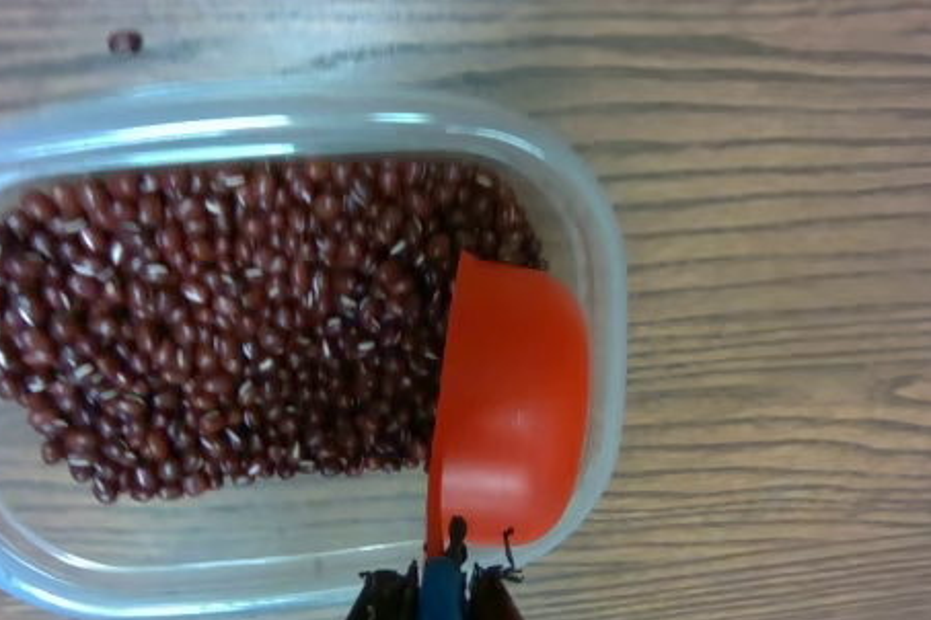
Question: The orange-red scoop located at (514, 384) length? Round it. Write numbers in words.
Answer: Two inches

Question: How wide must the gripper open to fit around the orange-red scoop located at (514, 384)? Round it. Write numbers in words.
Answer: One inch

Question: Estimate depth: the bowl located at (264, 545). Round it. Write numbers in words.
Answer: Nine inches

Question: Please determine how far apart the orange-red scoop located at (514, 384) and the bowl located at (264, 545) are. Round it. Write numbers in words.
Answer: Six inches

